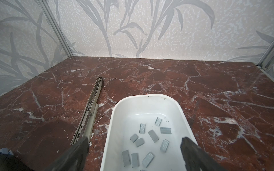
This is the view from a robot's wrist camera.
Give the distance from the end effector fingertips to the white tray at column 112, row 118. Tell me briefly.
Something like 139 mm.

